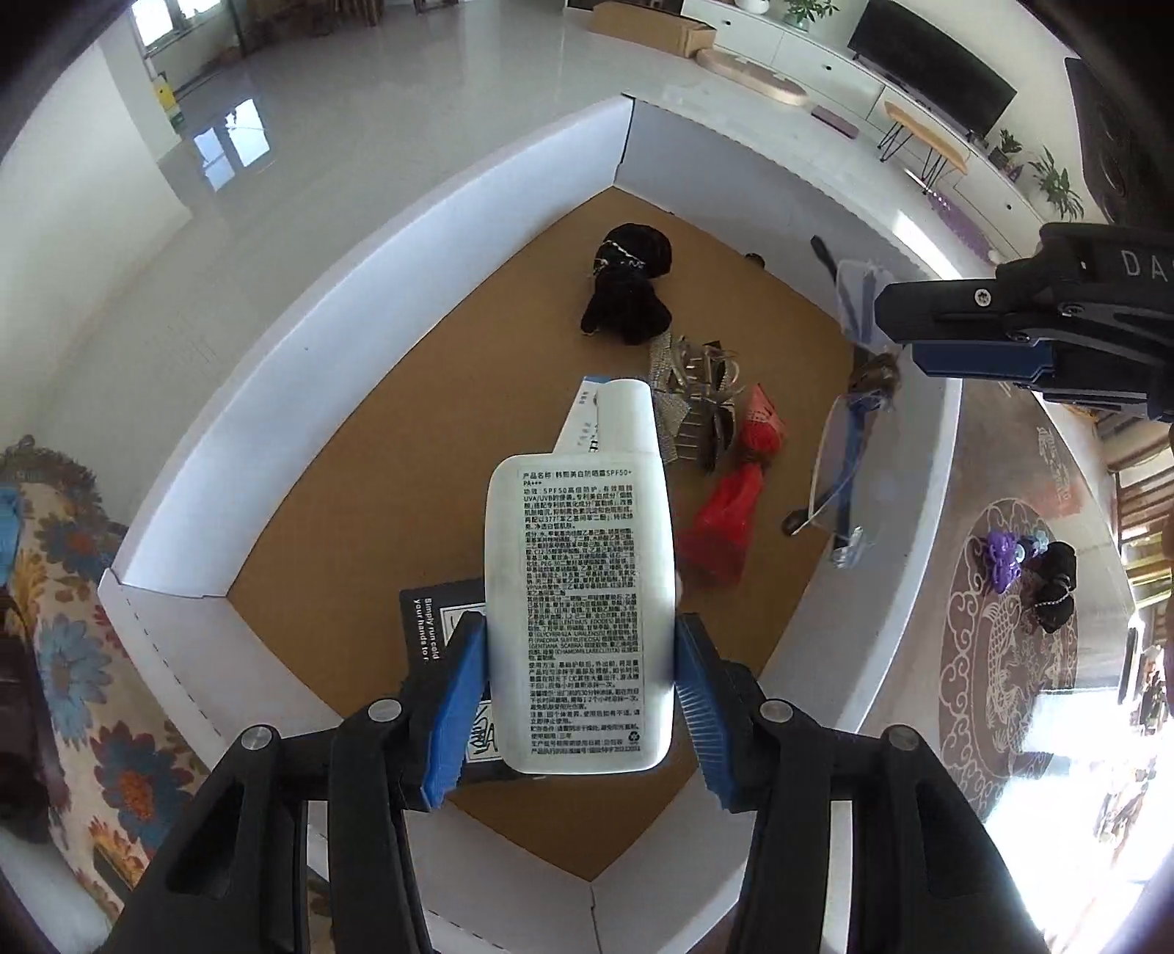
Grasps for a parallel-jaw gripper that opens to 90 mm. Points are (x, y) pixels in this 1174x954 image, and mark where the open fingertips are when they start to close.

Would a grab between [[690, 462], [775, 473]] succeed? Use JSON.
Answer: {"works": false, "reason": "slips"}

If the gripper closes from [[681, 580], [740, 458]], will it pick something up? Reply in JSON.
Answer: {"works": false, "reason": "blocked"}

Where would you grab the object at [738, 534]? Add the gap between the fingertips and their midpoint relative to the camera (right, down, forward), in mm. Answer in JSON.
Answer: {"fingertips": [[667, 509], [753, 532]], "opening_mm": 56, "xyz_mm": [80, 7, 255]}

